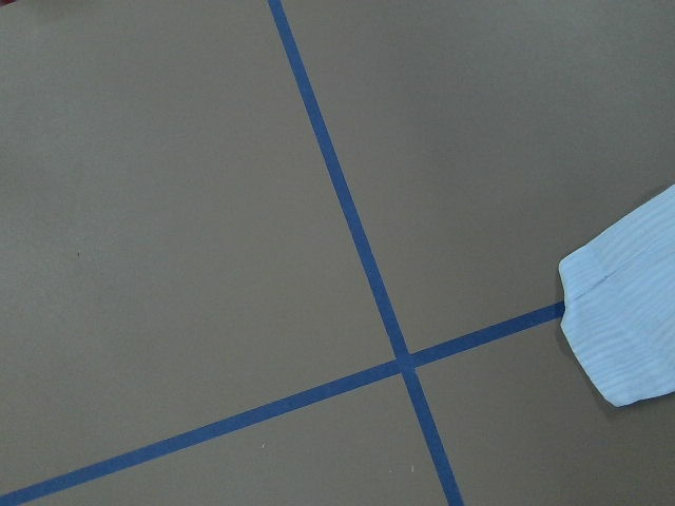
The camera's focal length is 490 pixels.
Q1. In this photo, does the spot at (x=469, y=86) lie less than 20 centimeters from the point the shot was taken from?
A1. no

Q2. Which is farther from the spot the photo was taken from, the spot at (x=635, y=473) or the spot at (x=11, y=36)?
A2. spot at (x=11, y=36)

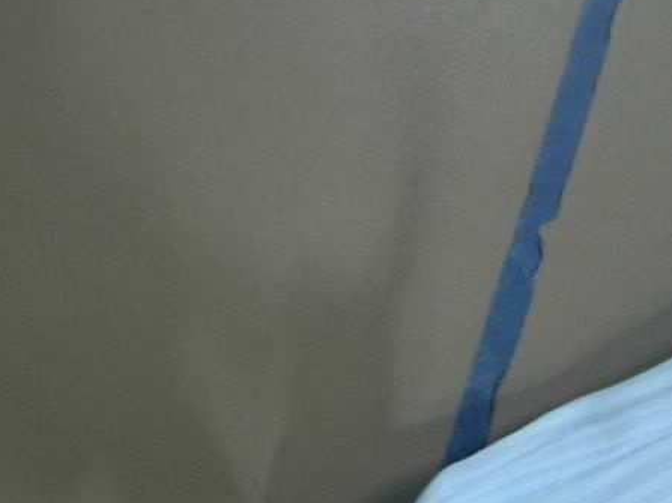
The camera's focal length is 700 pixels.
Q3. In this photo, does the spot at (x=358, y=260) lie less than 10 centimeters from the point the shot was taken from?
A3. no

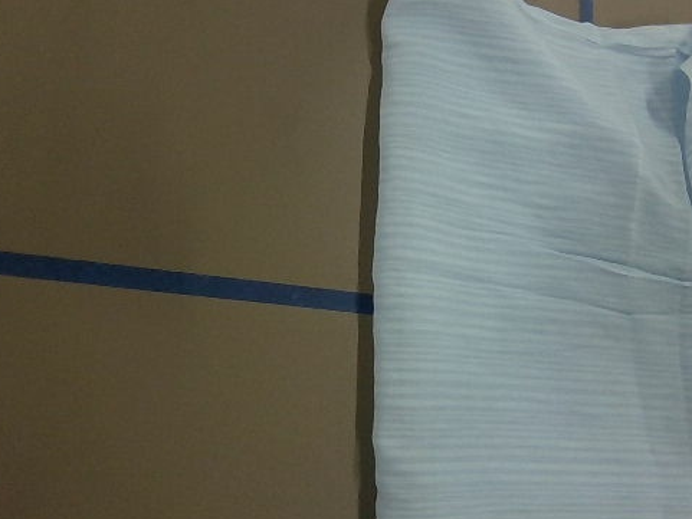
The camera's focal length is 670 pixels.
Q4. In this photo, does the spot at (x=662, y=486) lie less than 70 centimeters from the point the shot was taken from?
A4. yes

